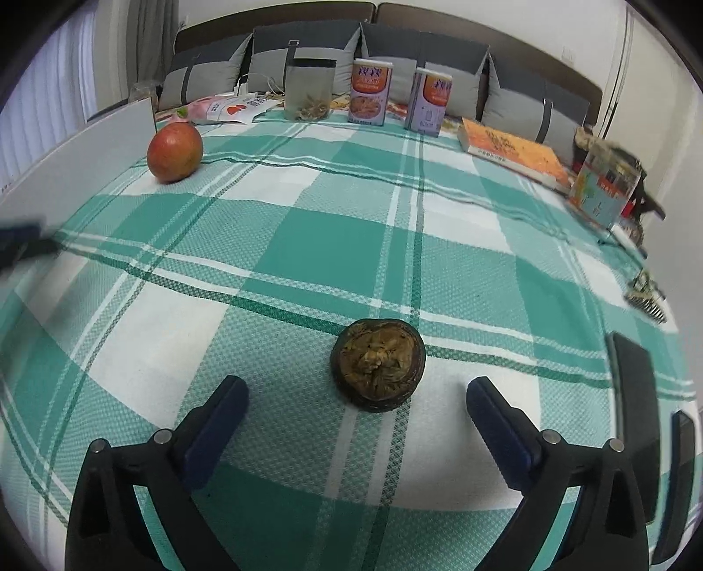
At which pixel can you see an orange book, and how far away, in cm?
(512, 152), 34.2 cm

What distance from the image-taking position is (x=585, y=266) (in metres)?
0.202

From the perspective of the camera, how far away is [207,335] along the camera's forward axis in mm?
124

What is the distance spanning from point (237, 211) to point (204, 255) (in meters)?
0.053

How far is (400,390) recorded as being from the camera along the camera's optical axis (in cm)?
10.2

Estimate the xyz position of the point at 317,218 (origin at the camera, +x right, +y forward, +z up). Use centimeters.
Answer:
(-2.8, 19.2, 6.1)

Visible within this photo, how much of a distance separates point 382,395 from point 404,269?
0.090 m

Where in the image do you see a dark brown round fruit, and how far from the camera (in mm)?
(378, 365), 101 mm

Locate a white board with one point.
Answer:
(84, 158)

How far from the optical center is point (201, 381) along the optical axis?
0.358 ft

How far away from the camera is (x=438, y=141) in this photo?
0.366 m

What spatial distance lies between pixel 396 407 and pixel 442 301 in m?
0.074

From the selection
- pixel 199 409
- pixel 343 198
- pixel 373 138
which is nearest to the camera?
pixel 199 409

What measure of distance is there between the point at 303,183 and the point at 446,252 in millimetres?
139

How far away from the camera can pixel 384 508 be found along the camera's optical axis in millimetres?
84

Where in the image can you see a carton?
(604, 187)

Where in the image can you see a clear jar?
(310, 90)

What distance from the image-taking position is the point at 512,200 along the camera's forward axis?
10.30 inches

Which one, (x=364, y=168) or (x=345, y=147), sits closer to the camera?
(x=364, y=168)

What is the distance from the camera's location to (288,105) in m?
0.371

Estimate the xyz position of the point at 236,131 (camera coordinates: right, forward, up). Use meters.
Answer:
(-0.184, 0.330, 0.265)

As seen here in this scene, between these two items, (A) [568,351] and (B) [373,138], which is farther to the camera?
(B) [373,138]
